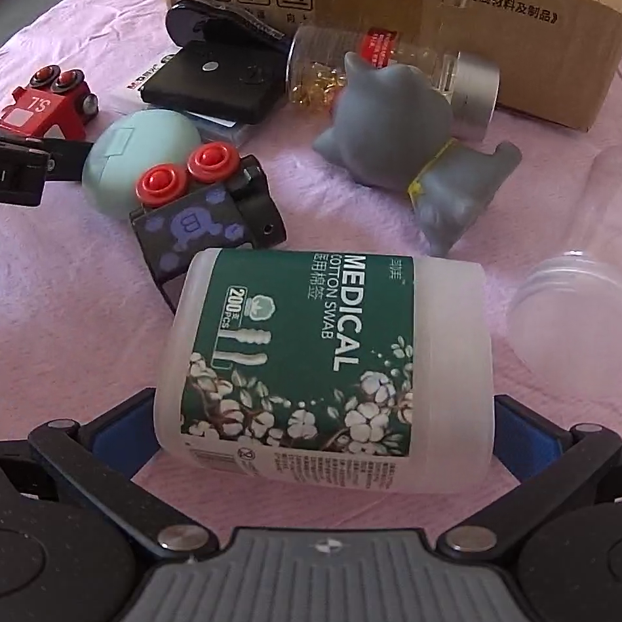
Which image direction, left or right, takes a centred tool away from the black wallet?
Right
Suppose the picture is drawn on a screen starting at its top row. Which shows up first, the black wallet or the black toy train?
The black wallet
